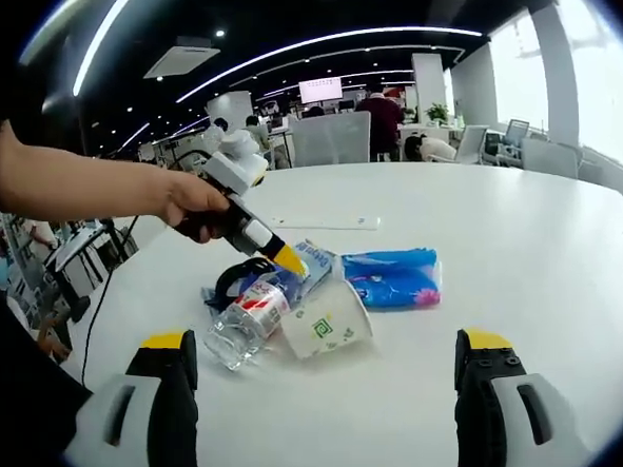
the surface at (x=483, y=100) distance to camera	112.6 inches
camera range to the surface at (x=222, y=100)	200.8 inches
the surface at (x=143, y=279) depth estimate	18.1 inches
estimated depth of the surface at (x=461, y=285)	11.3 inches
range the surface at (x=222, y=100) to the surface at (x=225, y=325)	261.2 inches
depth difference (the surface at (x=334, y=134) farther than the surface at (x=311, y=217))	22.5 inches
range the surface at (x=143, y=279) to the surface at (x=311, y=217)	19.4 inches
